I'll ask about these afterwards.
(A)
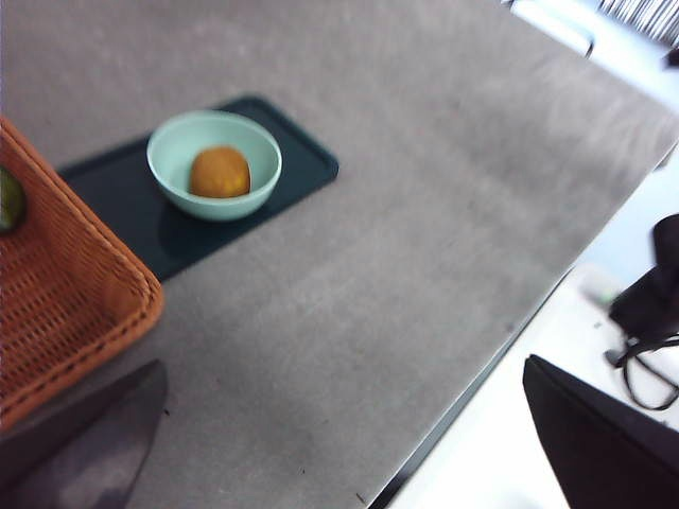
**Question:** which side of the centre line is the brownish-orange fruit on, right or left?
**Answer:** Left

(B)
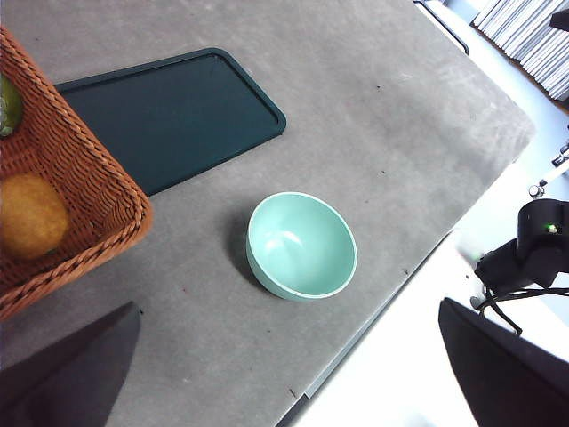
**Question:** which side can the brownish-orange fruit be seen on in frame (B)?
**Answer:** Left

